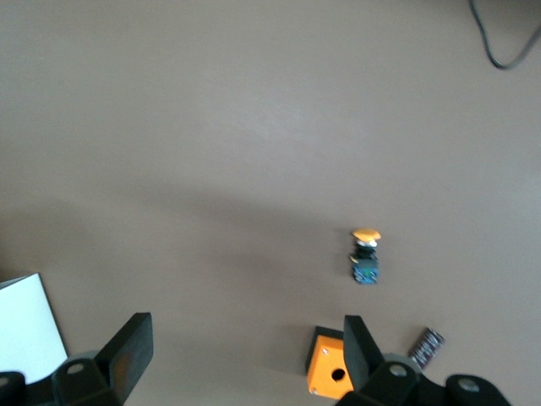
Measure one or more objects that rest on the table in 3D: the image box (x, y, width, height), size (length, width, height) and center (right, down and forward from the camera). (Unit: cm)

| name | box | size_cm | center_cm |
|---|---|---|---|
| toy minifigure | [350, 228, 31, 56] | [8.0, 3.7, 2.9] | [14.5, 8.1, 50.5] |

